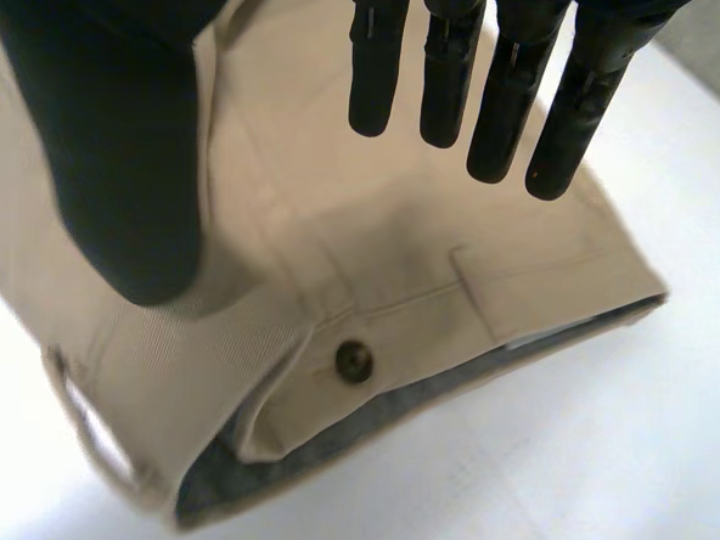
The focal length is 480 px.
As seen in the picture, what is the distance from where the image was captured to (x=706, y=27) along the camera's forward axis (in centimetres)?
53.4

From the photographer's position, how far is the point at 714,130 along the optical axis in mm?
513

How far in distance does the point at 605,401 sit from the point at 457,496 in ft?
0.364

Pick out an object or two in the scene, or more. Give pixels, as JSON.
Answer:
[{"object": "waistband button", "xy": [352, 361]}]

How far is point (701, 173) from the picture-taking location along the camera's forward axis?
461 millimetres

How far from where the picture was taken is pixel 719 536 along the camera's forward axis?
0.241m

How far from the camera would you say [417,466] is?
219mm

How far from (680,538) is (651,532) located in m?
0.017

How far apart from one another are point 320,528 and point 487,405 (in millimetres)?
102

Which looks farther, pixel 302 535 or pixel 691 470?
pixel 691 470

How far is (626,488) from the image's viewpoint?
0.241 metres

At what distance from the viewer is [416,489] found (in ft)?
0.700

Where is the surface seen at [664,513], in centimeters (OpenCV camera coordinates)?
(15.3, 12.3, 23.9)

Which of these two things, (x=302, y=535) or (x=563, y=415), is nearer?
(x=302, y=535)

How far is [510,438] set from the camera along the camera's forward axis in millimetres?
239

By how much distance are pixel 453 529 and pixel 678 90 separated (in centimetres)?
56.3

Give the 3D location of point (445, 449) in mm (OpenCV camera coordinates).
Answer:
(41, 85, 227)
